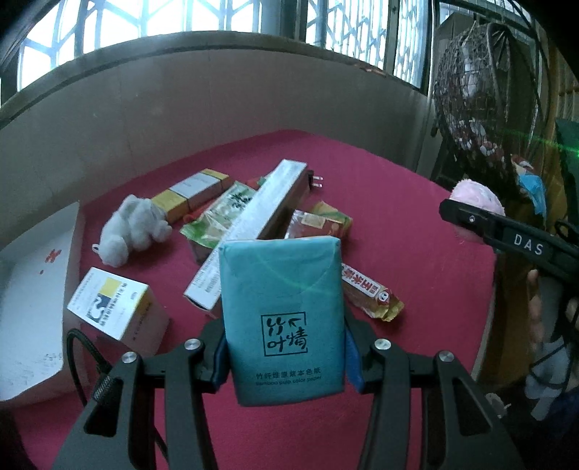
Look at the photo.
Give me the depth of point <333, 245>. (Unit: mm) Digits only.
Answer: 90
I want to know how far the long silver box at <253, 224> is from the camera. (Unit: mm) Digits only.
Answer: 181
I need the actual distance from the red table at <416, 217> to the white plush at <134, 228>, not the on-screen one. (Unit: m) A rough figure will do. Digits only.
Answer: 0.39
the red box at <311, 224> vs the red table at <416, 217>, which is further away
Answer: red table
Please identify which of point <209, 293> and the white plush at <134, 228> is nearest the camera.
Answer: point <209, 293>
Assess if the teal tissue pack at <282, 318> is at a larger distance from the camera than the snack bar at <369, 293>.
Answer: no
